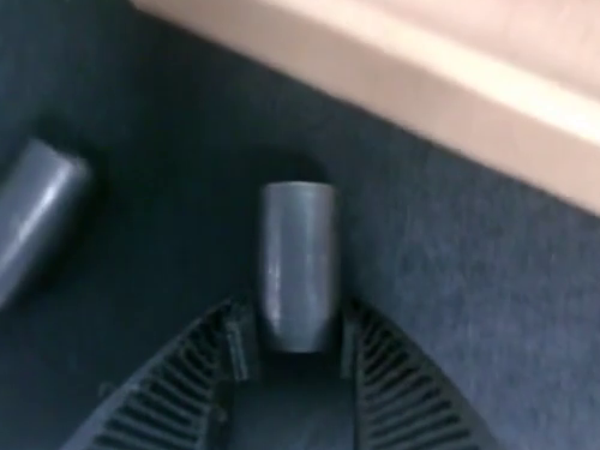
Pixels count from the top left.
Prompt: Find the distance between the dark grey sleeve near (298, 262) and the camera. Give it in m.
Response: Approximately 0.121 meters.

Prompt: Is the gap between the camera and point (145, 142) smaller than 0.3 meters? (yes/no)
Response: yes

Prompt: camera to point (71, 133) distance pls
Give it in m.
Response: Looks like 0.153 meters.

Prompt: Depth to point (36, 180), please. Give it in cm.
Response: It's about 13.9 centimeters away.

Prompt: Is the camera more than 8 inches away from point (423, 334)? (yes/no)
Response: no

